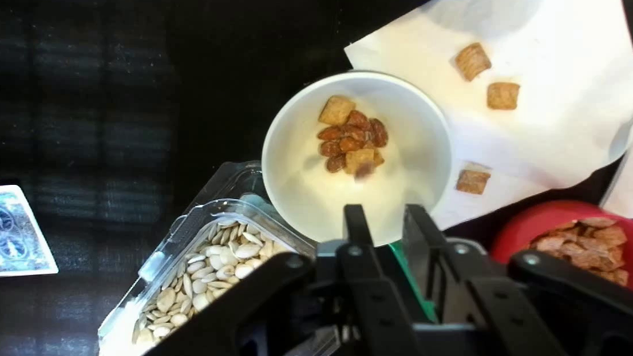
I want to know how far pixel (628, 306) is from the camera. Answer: 100 millimeters
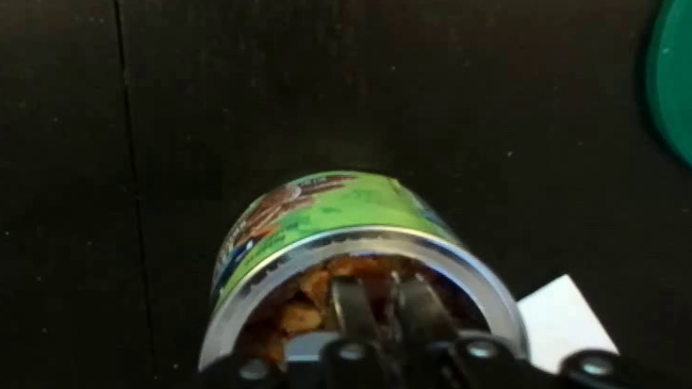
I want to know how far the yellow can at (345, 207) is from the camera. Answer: 189 millimeters
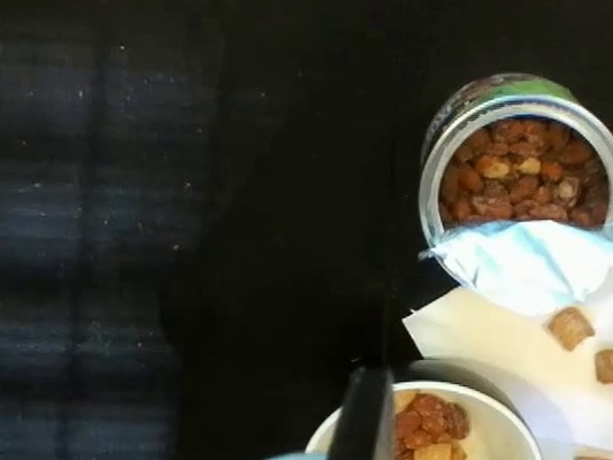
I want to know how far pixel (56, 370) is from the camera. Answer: 457 millimeters
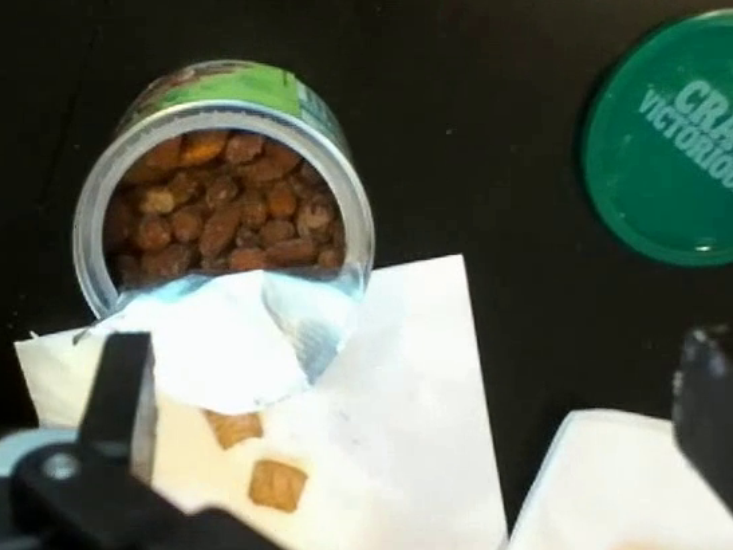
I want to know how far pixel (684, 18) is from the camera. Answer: 323 millimeters
